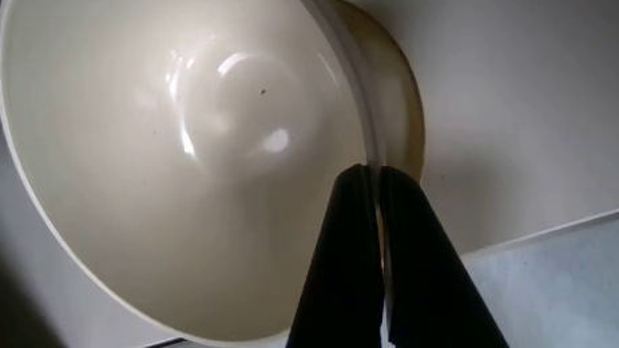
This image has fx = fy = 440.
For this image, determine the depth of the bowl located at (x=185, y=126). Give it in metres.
It's about 0.227 m away.
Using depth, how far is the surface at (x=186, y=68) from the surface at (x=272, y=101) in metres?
My estimate is 0.043 m.
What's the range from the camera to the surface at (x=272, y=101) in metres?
It's roughly 0.212 m from the lens.
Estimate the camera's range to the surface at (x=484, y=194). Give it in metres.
Roughly 0.195 m from the viewpoint.
